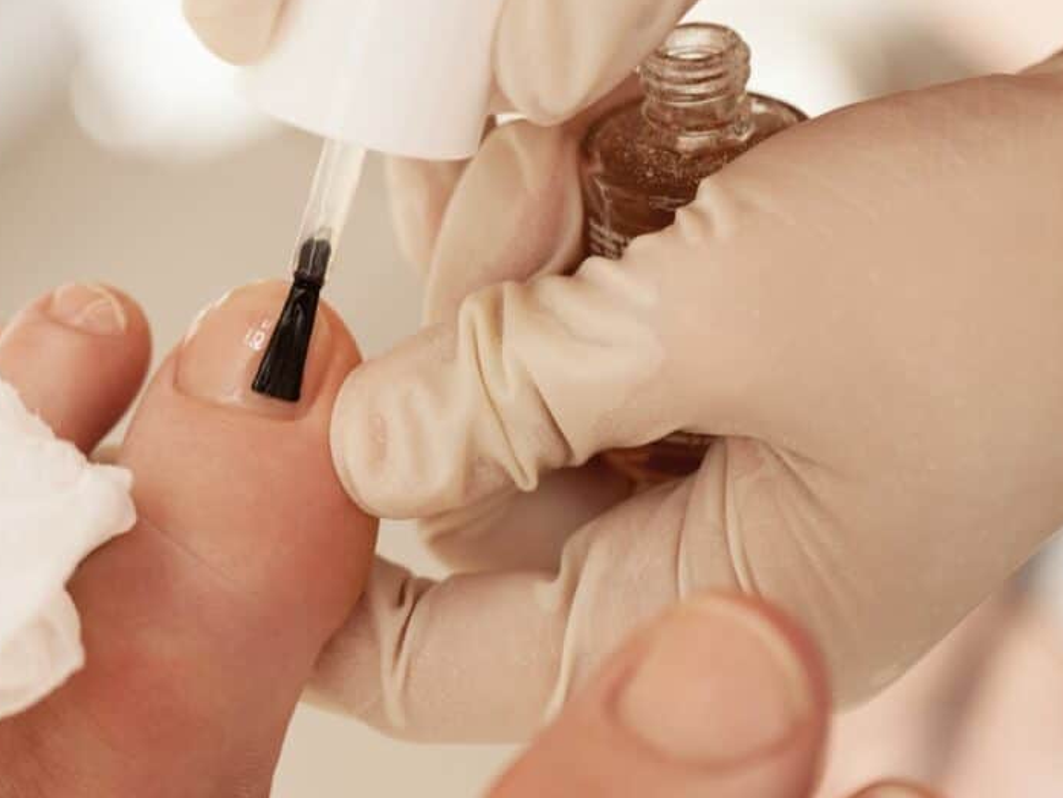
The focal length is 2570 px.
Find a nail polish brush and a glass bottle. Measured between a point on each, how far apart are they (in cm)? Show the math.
Nail polish brush: pixel (385, 40), depth ≈ 27.0 cm
Glass bottle: pixel (671, 171), depth ≈ 30.6 cm
Gap in the image plane ≈ 3.7 cm
Depth gap = 30.6 - 27.0 = 3.6 cm
Straight-line distance = sqrt(gap in the image plane^2 + depth gap^2) = sqrt(3.7^2 + 3.6^2) = 5.2 cm
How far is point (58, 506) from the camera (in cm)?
28.8
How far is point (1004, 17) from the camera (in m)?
0.380
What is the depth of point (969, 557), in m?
0.275
